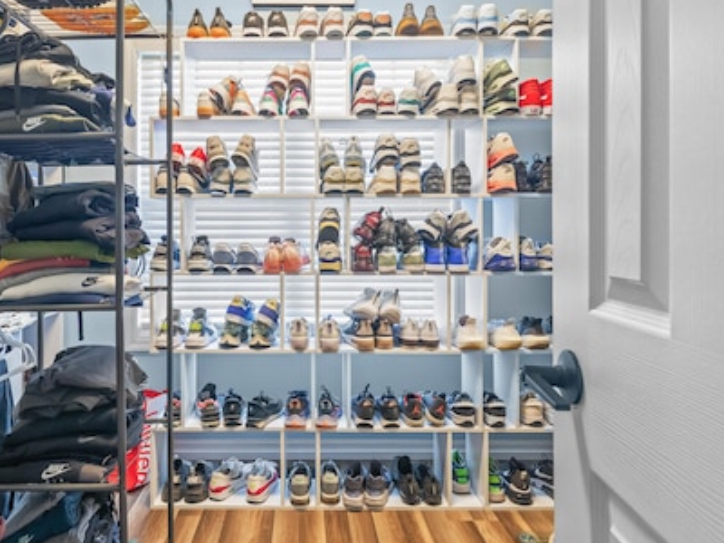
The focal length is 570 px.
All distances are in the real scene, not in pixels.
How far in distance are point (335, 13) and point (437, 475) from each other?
7.30 feet

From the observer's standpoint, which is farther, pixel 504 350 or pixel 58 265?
pixel 504 350

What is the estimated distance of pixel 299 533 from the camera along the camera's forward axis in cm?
233

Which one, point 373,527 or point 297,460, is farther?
point 297,460

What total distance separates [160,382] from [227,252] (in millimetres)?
803

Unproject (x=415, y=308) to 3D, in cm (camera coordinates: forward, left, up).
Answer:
(305, -26, -19)

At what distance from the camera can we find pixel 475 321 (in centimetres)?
271

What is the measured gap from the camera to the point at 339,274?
258cm

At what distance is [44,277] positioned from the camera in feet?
4.83

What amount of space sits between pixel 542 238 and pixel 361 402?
1240mm

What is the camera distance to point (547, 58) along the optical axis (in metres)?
2.96

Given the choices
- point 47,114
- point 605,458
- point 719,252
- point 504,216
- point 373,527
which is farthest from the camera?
point 504,216

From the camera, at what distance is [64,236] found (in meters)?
1.49

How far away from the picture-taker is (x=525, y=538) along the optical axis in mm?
2331

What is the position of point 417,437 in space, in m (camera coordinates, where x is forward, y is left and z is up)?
(2.99, -0.26, -0.83)

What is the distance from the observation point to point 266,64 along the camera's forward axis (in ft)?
9.38

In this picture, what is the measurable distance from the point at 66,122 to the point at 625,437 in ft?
4.66

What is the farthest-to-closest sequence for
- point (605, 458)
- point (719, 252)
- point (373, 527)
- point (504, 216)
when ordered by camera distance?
1. point (504, 216)
2. point (373, 527)
3. point (605, 458)
4. point (719, 252)

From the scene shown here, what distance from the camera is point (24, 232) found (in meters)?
1.49

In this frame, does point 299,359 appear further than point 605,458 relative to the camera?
Yes

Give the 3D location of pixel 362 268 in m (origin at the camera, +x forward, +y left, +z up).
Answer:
(2.60, 0.01, 0.02)

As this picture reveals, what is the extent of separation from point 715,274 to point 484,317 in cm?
223

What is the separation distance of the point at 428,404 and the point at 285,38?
1.83 m
